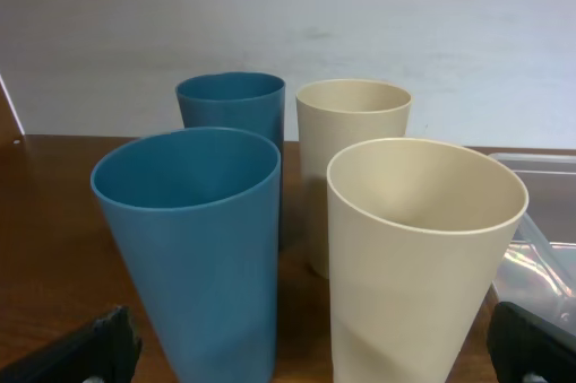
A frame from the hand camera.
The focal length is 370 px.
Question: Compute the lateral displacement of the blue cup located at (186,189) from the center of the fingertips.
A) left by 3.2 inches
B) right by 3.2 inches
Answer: A

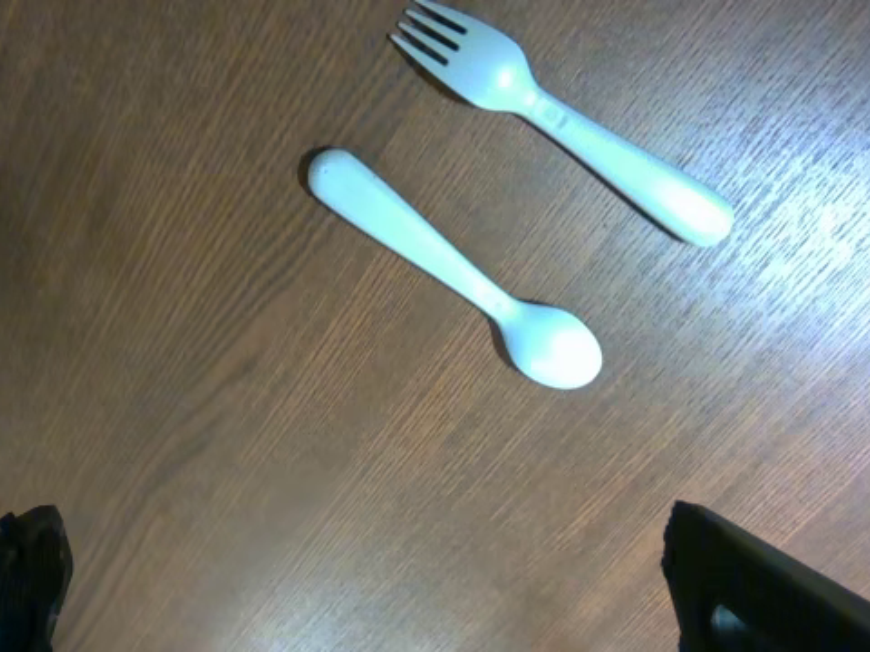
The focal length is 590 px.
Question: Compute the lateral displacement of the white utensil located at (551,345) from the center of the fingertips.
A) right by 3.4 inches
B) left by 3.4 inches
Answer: A

